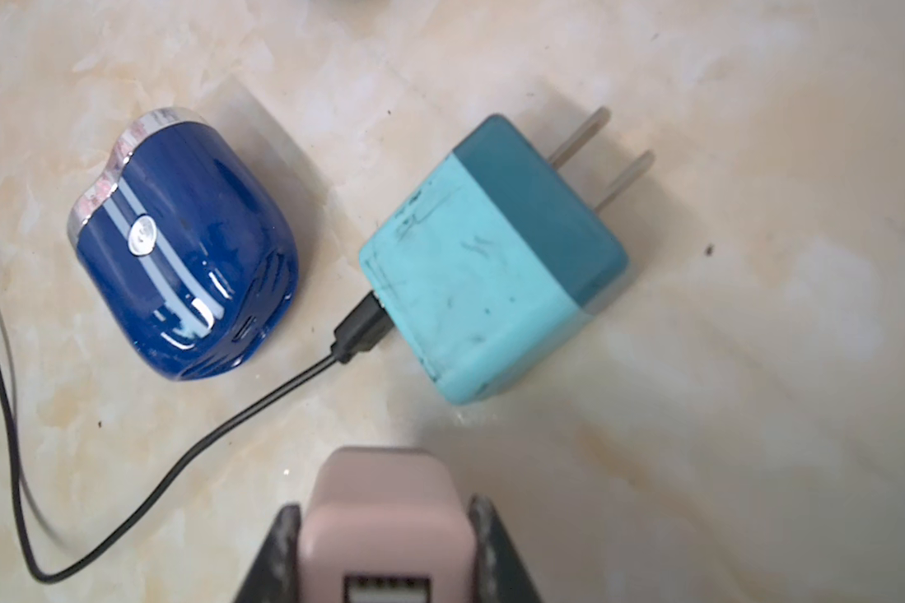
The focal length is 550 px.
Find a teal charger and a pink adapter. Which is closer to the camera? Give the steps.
Teal charger: at (497, 258), depth ≈ 10.8 cm
Pink adapter: at (380, 576), depth ≈ 7.5 cm
Comparison: 7.5 < 10.8
Closer: pink adapter
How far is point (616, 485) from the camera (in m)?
0.11
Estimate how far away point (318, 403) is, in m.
0.15
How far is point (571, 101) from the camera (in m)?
0.13
